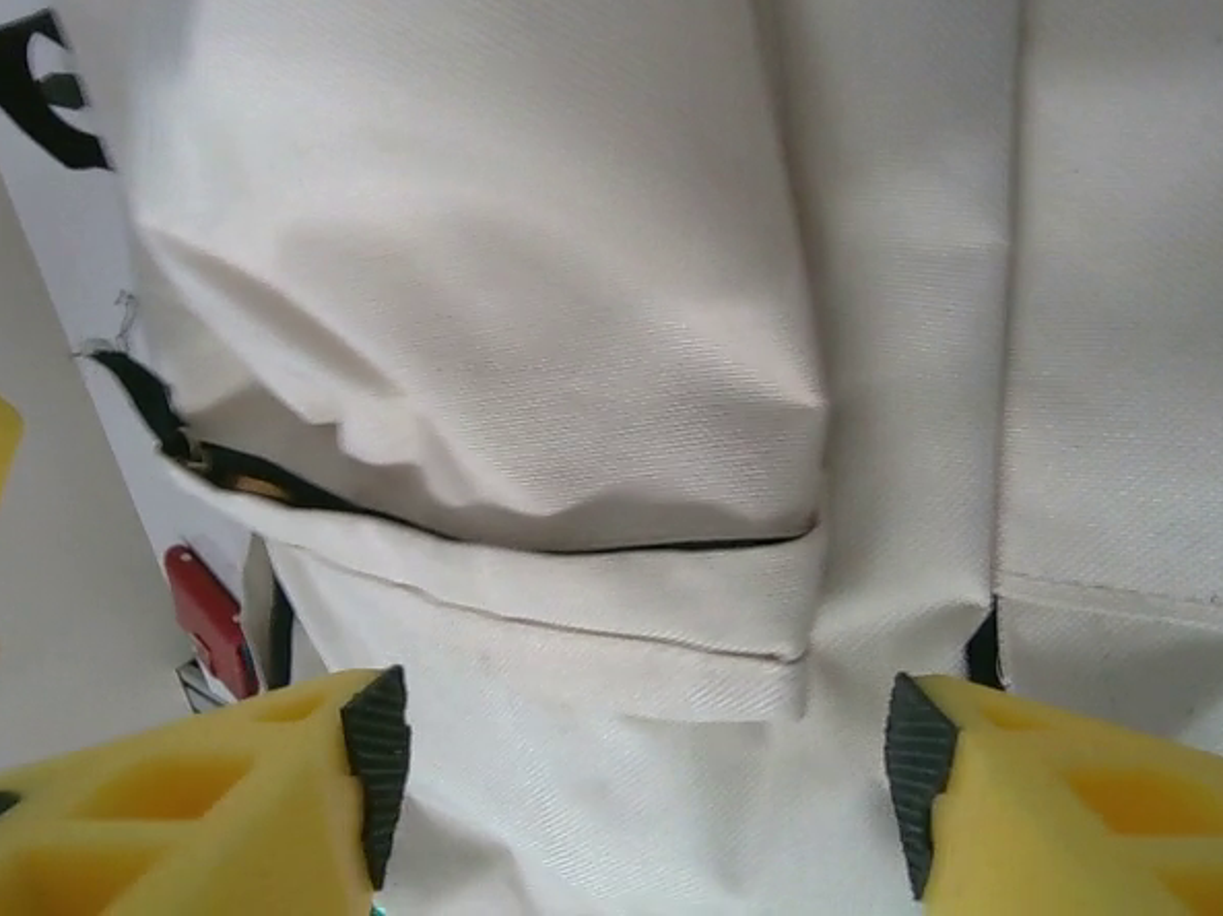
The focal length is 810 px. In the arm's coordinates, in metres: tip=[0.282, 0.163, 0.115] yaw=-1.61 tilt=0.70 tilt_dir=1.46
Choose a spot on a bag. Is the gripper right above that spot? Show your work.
Bag: pixel (559, 236)
Going straight down, the gripper lands at: (790, 588)
Offset right in the image ≈ -0.044 m
Offset up in the image ≈ 0.044 m
Image right, in the arm's axes = (cos(yaw), sin(yaw)) = (cos(-1.61), sin(-1.61)) = (-0.039, -0.999)
Image up, in the arm's axes = (-sin(yaw), cos(yaw)) = (0.999, -0.039)
Move = offset right · image right + offset up · image up = -0.044 · (-0.039, -0.999) + 0.044 · (0.999, -0.039) = (0.046, 0.042) m
New position = tip + move = (0.282, 0.163) + (0.046, 0.042) = (0.328, 0.205) m
Length of the move = √(0.046² + 0.042²) = 0.062 m
Lined up (within 0.02 m)? 0.062 ≥ 0.02, so no
